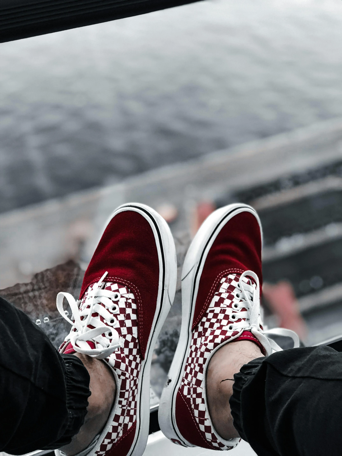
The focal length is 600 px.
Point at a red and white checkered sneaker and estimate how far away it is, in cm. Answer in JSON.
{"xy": [214, 319], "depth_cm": 68.6}
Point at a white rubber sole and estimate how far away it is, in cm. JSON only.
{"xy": [189, 308], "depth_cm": 69.9}
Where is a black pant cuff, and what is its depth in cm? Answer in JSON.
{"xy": [74, 399], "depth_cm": 53.4}
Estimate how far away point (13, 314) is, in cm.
49.9
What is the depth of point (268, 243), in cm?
77.8
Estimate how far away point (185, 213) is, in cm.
76.8
